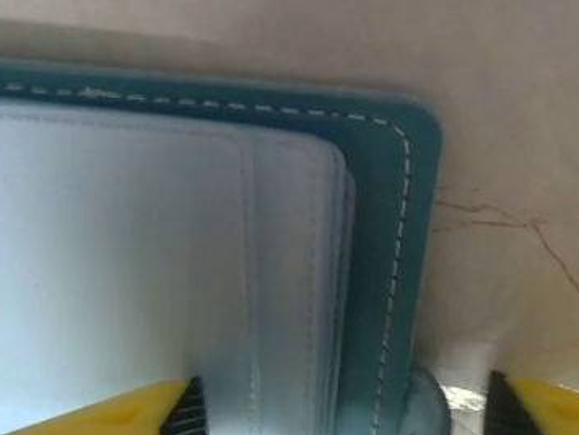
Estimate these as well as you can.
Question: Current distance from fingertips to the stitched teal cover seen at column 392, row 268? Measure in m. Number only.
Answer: 0.024

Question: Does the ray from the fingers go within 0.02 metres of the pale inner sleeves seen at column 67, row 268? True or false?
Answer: false

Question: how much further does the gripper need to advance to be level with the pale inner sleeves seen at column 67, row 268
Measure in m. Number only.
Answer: 0.009

